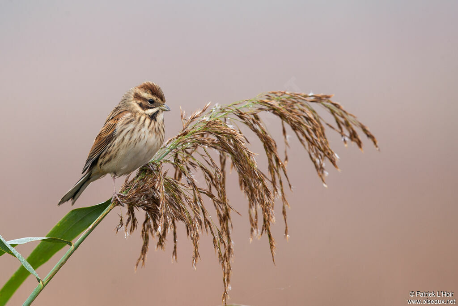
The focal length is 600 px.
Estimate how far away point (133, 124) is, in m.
0.53
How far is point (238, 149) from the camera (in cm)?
43.9
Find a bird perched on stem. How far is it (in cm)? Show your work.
Position in the image: (125, 138)
Opposite edges: (72, 204), (161, 89)
Size in pixels = sqrt((161 - 72)**2 + (204 - 89)**2) = 145 px
Physical size ~ 12.9 cm
Depth = focal length * physical size / size in pixels = 600 * 12.9 / 145 = 53.4 cm
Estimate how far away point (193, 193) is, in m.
0.43
